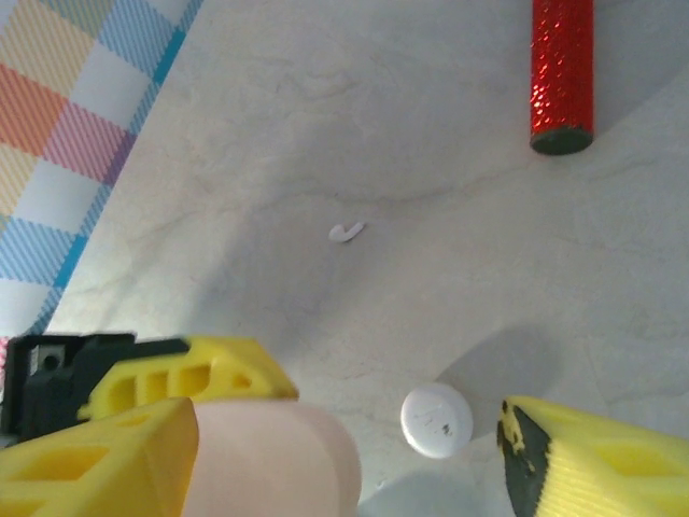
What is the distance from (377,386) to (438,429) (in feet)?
0.207

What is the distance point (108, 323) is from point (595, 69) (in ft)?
1.856

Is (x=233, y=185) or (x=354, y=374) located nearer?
(x=354, y=374)

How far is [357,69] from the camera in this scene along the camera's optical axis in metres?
0.419

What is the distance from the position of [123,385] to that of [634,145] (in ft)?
1.075

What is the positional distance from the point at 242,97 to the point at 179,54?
0.173m

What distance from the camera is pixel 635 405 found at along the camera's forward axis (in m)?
0.250

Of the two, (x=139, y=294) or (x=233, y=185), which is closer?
(x=233, y=185)

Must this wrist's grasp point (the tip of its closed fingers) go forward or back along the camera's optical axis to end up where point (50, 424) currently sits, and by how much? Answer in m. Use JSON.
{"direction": "forward", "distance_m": 0.040}

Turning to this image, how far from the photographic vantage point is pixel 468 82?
355mm

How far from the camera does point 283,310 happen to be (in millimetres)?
394

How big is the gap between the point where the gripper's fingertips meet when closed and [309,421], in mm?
23

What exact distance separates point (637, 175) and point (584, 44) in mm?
95

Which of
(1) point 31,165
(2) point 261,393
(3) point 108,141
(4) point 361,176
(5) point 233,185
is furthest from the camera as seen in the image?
(3) point 108,141

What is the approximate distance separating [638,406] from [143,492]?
28.0cm

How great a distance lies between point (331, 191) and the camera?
1.311ft

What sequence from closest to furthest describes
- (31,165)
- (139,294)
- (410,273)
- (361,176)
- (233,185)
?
1. (410,273)
2. (361,176)
3. (233,185)
4. (139,294)
5. (31,165)

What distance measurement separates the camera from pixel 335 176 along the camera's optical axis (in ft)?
1.318

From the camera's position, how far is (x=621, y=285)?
26.7 centimetres

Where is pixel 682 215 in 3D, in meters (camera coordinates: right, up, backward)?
(0.213, 0.027, -0.260)

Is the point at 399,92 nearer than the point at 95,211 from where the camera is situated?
Yes

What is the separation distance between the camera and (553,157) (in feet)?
1.005

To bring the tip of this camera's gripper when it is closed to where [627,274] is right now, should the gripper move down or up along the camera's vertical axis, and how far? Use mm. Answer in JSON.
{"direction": "up", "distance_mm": 26}

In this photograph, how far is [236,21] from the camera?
21.28 inches

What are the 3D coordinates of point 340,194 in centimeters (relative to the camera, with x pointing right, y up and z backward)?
(0.1, 6.1, -39.3)

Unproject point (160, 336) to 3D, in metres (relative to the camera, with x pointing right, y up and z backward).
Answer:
(-0.199, -0.085, -0.469)

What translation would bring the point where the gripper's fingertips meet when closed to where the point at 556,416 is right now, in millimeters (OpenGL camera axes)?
(39, 6, 14)
